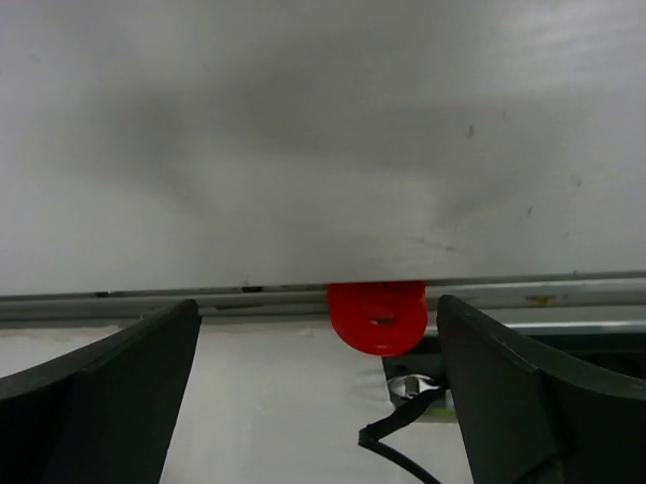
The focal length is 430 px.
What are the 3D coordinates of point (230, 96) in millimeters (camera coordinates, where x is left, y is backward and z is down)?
(28, -132, -45)

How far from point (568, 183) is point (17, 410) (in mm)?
159

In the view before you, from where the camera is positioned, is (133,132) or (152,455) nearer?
(152,455)

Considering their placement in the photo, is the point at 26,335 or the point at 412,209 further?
the point at 26,335

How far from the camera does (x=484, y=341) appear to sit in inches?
3.89

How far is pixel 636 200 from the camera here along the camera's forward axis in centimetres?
14.5

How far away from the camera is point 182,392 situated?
13.3cm

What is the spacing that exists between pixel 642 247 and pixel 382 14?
0.443 feet

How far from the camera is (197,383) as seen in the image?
0.29 m

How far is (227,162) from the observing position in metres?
0.15

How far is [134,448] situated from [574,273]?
173 millimetres

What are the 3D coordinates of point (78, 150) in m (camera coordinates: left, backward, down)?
(0.087, -0.153, -0.033)

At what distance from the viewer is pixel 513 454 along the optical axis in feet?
0.28

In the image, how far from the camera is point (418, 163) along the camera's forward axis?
0.467ft

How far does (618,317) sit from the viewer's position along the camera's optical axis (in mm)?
206

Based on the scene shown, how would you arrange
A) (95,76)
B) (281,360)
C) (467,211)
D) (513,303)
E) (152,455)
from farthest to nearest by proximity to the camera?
(281,360)
(513,303)
(467,211)
(95,76)
(152,455)

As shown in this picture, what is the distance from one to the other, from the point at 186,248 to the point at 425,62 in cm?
12.5

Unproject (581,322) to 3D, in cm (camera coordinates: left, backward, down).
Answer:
(-13.1, -21.0, 4.1)

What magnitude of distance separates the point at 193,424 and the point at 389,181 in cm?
30.2

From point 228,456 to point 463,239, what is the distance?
362 millimetres

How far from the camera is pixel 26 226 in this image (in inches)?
7.37

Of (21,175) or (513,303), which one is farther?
(513,303)

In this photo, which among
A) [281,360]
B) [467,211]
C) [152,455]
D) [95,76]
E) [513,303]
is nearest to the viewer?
[152,455]
